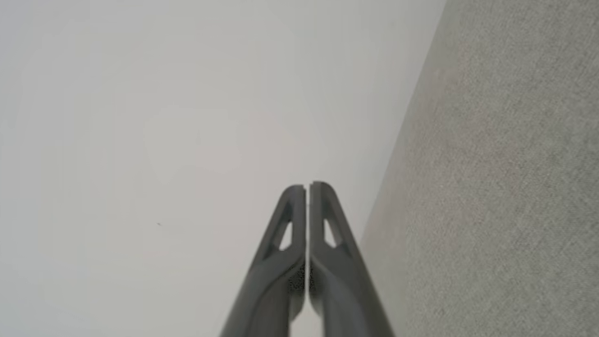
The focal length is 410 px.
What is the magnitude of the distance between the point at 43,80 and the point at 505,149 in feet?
1.81

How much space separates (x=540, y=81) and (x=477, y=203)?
0.08 meters

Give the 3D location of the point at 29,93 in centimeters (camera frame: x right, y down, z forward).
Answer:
(-36.1, -9.9, 53.1)

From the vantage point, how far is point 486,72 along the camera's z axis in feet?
0.86

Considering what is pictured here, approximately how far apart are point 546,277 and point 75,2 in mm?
542

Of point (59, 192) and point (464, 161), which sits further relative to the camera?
point (59, 192)

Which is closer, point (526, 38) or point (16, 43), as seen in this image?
point (526, 38)

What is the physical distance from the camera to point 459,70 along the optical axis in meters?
0.30

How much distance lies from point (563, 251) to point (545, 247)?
0.036ft

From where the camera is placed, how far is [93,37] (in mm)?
499

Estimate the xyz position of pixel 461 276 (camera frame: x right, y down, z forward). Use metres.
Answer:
(0.103, 0.069, 0.266)

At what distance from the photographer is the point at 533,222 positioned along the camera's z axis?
0.676 feet

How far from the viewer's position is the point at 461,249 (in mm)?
269

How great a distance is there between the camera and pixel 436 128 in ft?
1.10

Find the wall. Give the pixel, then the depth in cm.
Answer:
[61,78], 52.4 cm

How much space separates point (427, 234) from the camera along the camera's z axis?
12.69 inches

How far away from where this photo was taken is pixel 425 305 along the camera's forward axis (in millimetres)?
312

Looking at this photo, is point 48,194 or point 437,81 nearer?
point 437,81
